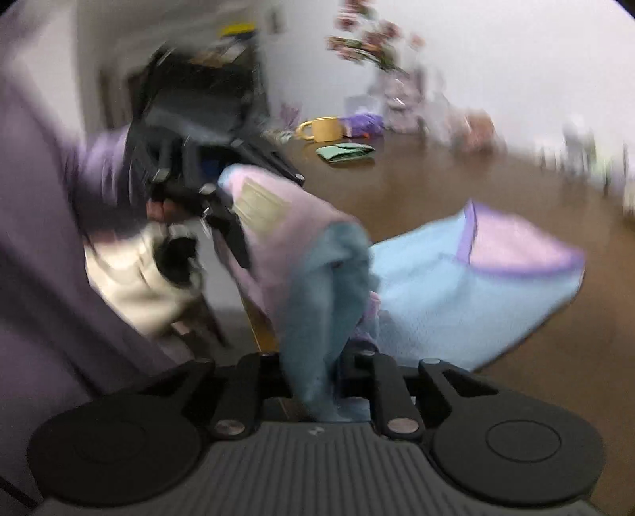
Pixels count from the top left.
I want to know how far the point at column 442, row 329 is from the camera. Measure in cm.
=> The depth is 17.9 centimeters.
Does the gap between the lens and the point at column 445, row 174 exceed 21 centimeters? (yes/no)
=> yes
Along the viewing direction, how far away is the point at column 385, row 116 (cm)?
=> Depth: 105.1 centimeters.
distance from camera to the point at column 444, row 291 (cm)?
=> 20.8 centimeters or so.
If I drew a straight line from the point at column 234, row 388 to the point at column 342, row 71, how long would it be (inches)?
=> Straight line: 70.2 inches.
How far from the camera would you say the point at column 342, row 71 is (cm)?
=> It's about 141.7 centimeters away.
